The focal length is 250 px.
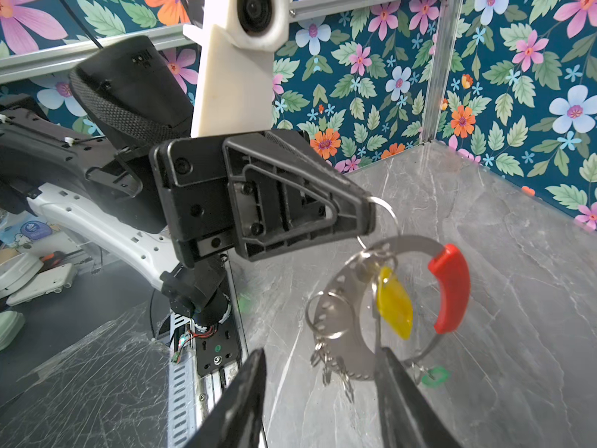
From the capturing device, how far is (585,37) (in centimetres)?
40.3

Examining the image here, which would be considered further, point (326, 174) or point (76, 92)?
point (76, 92)

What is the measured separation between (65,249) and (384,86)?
91.8 centimetres

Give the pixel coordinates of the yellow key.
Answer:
[394,306]

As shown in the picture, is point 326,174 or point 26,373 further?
point 26,373

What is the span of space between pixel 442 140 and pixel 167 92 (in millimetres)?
847

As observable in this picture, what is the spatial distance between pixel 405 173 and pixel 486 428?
54.4 centimetres

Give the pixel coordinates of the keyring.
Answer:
[397, 245]

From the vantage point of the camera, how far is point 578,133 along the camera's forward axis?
45.6 cm

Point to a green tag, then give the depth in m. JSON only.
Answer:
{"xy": [434, 375], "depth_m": 0.357}

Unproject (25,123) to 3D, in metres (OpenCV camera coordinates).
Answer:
(-0.275, -0.096, 0.279)

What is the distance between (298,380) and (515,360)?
0.32 m

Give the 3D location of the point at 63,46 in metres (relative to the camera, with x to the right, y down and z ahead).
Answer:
(-0.387, -0.275, 0.444)

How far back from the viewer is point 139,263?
0.38 m

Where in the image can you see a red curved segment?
(450, 286)

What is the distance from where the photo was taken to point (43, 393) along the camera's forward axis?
0.46m

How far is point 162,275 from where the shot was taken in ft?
1.25

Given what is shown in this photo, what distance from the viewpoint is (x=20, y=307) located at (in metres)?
0.59

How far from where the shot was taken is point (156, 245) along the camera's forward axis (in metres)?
0.39

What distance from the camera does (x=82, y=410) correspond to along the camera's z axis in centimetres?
42.8
